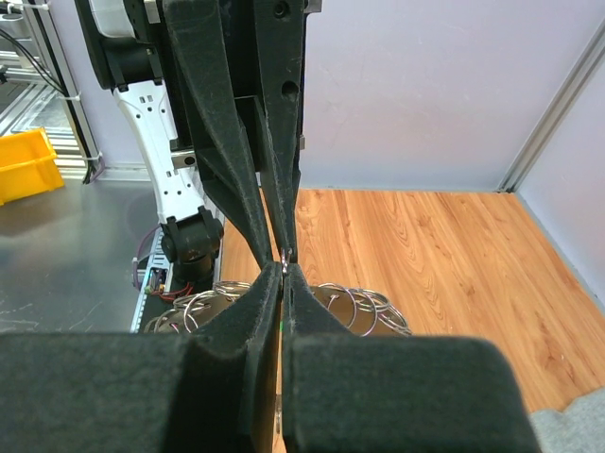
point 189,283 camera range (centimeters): 62.1
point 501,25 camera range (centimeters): 68.8
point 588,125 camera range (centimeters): 74.7
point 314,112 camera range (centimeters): 78.8
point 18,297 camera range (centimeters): 58.4
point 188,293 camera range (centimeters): 60.8
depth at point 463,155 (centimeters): 89.7
